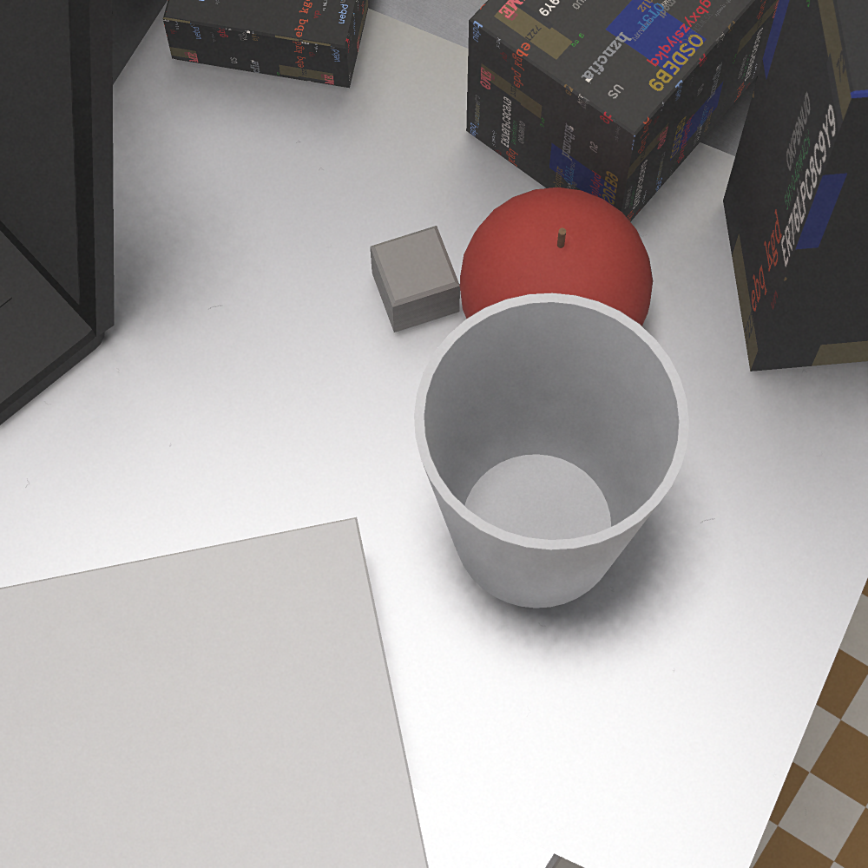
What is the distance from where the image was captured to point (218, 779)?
25.24 inches

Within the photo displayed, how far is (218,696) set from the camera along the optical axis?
65.0cm

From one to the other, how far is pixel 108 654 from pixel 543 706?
0.485ft

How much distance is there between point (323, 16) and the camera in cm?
75.4

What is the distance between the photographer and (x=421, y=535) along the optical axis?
2.341 ft

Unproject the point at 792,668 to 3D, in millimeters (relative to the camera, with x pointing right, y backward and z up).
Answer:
(122, -696, -80)

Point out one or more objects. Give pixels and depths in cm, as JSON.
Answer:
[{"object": "cube", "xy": [415, 279], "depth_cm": 72.1}]

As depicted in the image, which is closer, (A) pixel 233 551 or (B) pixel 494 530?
(B) pixel 494 530

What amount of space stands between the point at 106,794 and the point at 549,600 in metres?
0.16

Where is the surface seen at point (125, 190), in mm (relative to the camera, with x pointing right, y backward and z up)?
(-115, -762, 91)

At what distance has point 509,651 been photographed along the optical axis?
2.293ft

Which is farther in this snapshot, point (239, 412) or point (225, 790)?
point (239, 412)

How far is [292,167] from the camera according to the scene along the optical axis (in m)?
0.77

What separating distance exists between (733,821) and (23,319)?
11.93 inches

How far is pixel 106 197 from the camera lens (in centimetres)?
65.9

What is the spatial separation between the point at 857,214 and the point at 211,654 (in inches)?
9.64

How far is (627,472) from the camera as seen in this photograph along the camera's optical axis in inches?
26.83

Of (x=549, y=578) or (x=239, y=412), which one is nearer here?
(x=549, y=578)
